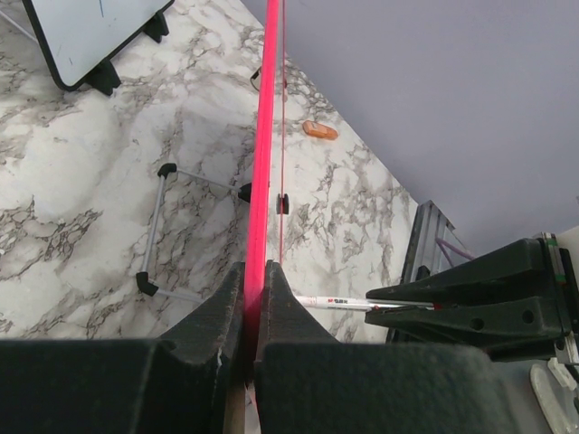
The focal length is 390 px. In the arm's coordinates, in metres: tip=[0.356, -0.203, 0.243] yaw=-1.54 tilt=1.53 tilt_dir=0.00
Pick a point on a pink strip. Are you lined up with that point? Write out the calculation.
Pink strip: pixel (260, 192)
Spot straight below the gripper: (87, 392)
Offset right in the picture ≈ -0.018 m (as if seen from straight overhead; perspective puts the point's pixel right of the landing spot)
Offset up in the picture ≈ 0.011 m
Picture right, in the arm's axes = (cos(yaw), sin(yaw)) = (cos(-1.54), sin(-1.54)) = (0.031, -1.000)
Picture up, in the arm's axes = (-sin(yaw), cos(yaw)) = (1.000, 0.031)
Move = offset right × picture right + offset up × picture up = -0.018 × (0.031, -1.000) + 0.011 × (1.000, 0.031) = (0.010, 0.018) m
New position = tip + move = (0.356, -0.203) + (0.010, 0.018) = (0.366, -0.185) m
Distance to move = √(0.010² + 0.018²) = 0.021 m
Lined up (within 0.02 m)? 0.021 ≥ 0.02, so no
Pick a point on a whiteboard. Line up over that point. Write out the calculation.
Whiteboard: pixel (84, 27)
Spot straight below the gripper: (87, 392)
Offset right in the picture ≈ -0.109 m
Offset up in the picture ≈ 0.315 m
Picture right, in the arm's axes = (cos(yaw), sin(yaw)) = (cos(-1.54), sin(-1.54)) = (0.031, -1.000)
Picture up, in the arm's axes = (-sin(yaw), cos(yaw)) = (1.000, 0.031)
Move = offset right × picture right + offset up × picture up = -0.109 × (0.031, -1.000) + 0.315 × (1.000, 0.031) = (0.312, 0.119) m
New position = tip + move = (0.356, -0.203) + (0.312, 0.119) = (0.668, -0.084) m
Distance to move = √(0.312² + 0.119²) = 0.334 m
Lined up before the move (within 0.02 m)? 0.334 ≥ 0.02, so no
